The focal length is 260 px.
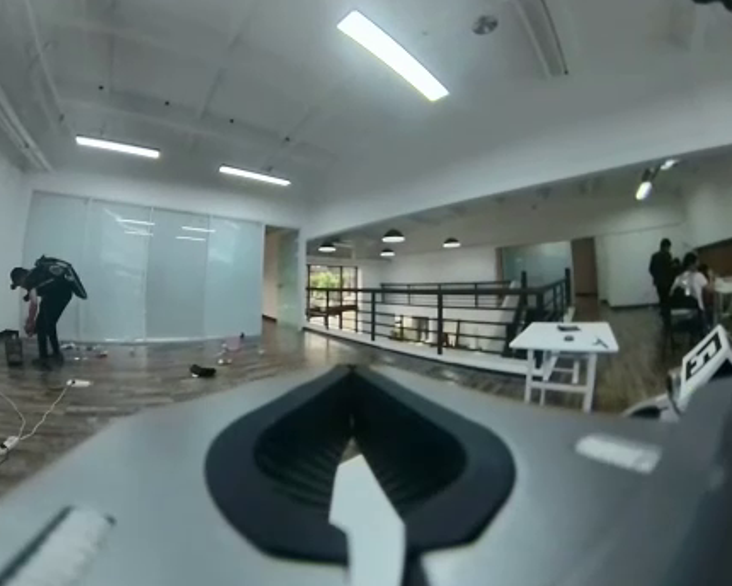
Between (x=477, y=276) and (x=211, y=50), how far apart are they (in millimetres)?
5177

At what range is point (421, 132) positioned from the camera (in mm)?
3081

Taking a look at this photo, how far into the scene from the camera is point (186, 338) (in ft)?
11.886

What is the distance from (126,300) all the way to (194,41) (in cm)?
355.9

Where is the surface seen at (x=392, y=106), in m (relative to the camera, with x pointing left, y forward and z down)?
(-0.397, 2.881, -2.458)

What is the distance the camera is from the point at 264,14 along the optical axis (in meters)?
1.357

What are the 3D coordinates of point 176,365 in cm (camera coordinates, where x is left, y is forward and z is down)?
(215.7, 256.8, 92.3)

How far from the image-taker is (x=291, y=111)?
288.2cm

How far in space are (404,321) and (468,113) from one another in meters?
3.322

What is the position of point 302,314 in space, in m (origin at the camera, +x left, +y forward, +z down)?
(1.253, 5.052, 0.441)

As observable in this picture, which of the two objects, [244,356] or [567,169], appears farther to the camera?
[244,356]

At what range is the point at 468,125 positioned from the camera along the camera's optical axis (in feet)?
8.583

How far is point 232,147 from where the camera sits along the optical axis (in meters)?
3.478

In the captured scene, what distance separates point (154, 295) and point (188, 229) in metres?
1.189

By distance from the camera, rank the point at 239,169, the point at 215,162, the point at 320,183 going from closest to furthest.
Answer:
the point at 239,169 → the point at 215,162 → the point at 320,183

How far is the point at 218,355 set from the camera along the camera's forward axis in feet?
10.351

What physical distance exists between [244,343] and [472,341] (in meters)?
3.493

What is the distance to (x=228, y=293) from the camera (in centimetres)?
409.7

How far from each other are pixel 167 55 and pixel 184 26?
493 mm

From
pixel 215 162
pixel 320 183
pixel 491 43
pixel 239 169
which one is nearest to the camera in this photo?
pixel 491 43

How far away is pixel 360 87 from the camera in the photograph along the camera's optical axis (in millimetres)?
2505

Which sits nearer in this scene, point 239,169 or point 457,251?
point 239,169

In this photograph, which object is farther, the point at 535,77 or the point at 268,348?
the point at 268,348
